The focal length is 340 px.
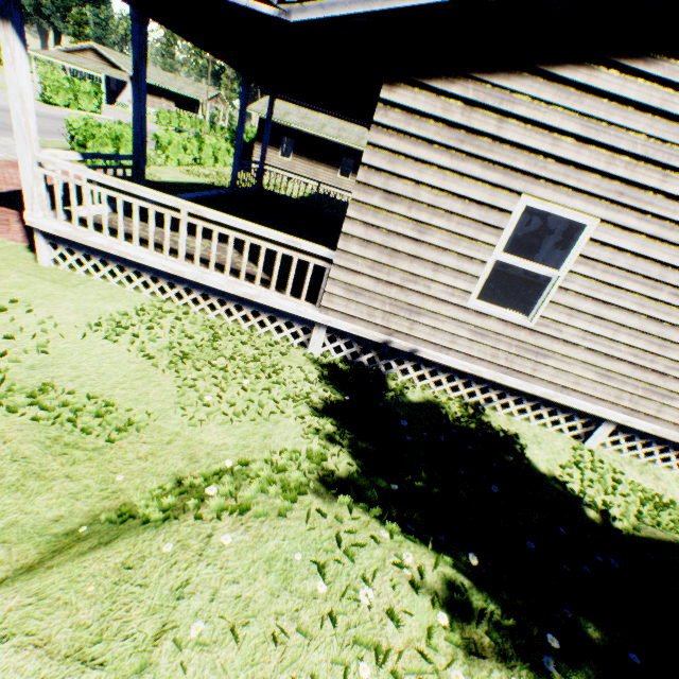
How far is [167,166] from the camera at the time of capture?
68.4 feet

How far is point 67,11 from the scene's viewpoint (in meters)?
77.8

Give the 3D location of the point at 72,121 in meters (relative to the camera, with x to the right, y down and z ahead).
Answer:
(-11.49, -9.39, 14.62)

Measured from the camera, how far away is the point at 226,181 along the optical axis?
20281 millimetres

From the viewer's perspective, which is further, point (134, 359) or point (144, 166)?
point (144, 166)

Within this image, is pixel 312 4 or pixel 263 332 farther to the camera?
pixel 263 332

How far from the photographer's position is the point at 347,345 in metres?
6.49

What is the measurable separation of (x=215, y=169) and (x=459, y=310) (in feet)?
87.6

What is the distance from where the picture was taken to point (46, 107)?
92.3ft

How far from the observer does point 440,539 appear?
10.4ft

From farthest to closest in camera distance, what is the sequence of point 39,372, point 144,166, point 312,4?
1. point 144,166
2. point 39,372
3. point 312,4

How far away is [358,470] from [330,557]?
5.00 ft

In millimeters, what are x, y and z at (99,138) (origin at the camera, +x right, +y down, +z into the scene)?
(-11010, -9211, 15555)

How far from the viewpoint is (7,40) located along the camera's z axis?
4.45m

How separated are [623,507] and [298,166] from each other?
29027 mm

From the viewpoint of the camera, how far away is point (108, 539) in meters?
2.33

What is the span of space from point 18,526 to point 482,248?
18.0ft

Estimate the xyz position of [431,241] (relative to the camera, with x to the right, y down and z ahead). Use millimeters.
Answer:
(1282, -1371, 4742)

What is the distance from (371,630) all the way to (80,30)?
96.6 m

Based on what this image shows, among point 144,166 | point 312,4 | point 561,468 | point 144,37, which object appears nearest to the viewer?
point 312,4

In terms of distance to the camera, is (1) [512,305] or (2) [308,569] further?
(1) [512,305]

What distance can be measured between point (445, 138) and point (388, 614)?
4.80 meters

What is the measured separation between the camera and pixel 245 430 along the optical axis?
13.2ft
